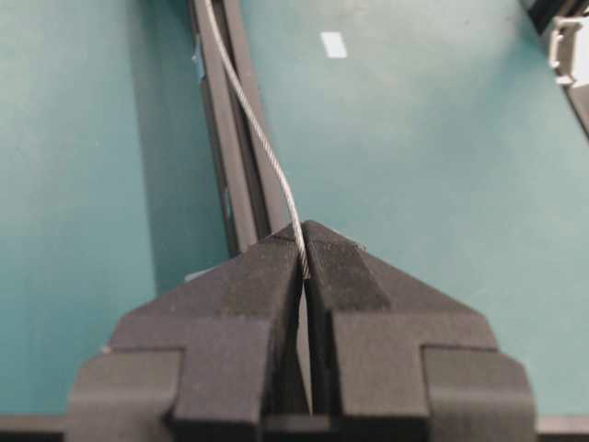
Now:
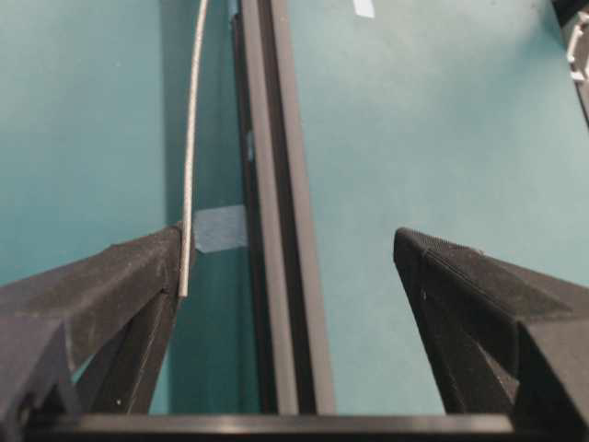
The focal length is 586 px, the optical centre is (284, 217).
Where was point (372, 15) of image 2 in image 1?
[344, 54]
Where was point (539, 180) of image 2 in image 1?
[539, 191]
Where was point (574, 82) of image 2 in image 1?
[562, 86]
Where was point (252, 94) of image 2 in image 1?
[224, 151]
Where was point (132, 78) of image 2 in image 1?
[112, 152]
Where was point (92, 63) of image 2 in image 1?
[71, 143]
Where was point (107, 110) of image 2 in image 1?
[89, 187]
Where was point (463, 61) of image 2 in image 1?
[442, 84]
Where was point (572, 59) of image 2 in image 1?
[556, 64]
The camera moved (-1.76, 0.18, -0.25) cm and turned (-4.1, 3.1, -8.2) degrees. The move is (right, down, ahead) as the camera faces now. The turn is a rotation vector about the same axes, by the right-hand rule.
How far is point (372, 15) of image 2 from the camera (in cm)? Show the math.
Match in image 1: (344, 54)
Lens distortion: small
Without the rotation = (344, 54) rotated by (4.1, -3.1, 8.2) degrees = (339, 17)
Parallax in x = 339 - 372 = -33 px
Pixels from centre = 339 - 284 = 55 px
Depth = (focal length * move right - pixels from centre * move ahead) / parallax = (586 * (-1.76) - 55 * (-0.25)) / (-33) = (-1031.36 - (-13.75)) / (-33) = -1017.61 / (-33) = 30.8 cm
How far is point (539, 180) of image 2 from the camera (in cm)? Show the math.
Match in image 1: (539, 191)
Lens distortion: small
Without the rotation = (539, 191) rotated by (4.1, -3.1, 8.2) degrees = (507, 184)
Parallax in x = 507 - 539 = -32 px
Pixels from centre = 507 - 284 = 223 px
Depth = (focal length * move right - pixels from centre * move ahead) / parallax = (586 * (-1.76) - 223 * (-0.25)) / (-32) = (-1031.36 - (-55.75)) / (-32) = -975.61 / (-32) = 30.5 cm
